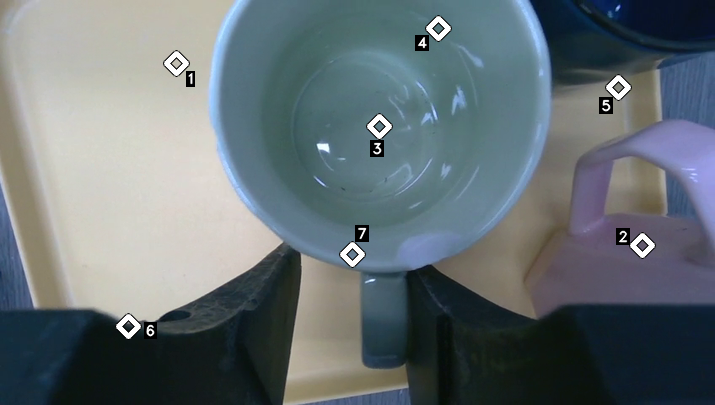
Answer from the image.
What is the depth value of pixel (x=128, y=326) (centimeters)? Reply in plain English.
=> Approximately 4.2 cm.
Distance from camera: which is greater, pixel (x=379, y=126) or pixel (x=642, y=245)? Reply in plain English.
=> Pixel (x=379, y=126) is further away.
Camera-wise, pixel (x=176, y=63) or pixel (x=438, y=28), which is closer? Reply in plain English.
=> Pixel (x=438, y=28) is closest.
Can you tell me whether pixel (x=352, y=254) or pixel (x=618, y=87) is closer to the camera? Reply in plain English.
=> Looks like pixel (x=352, y=254).
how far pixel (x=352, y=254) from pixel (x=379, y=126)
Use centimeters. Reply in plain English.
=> Looks like 6.8 cm.
